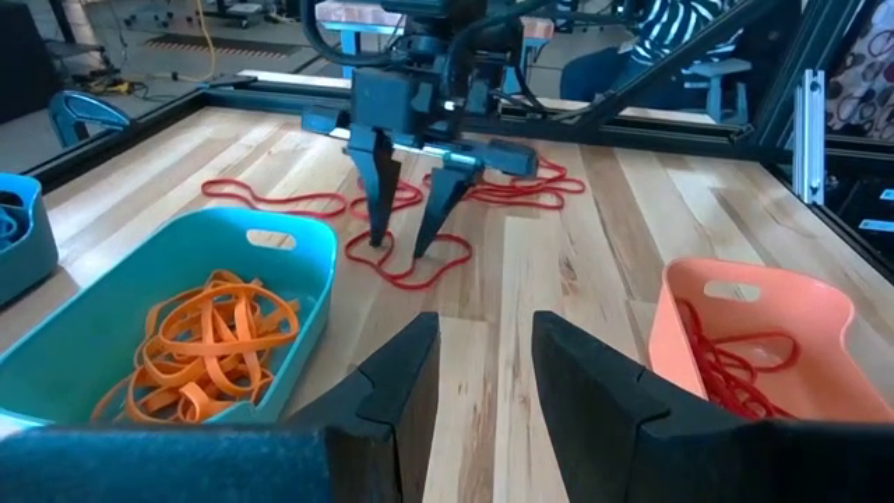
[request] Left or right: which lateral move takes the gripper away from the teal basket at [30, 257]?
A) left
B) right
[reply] B)
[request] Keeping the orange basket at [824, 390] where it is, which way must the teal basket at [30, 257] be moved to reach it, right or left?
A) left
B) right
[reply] B)
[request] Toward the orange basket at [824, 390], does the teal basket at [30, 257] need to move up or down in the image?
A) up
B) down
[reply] B)
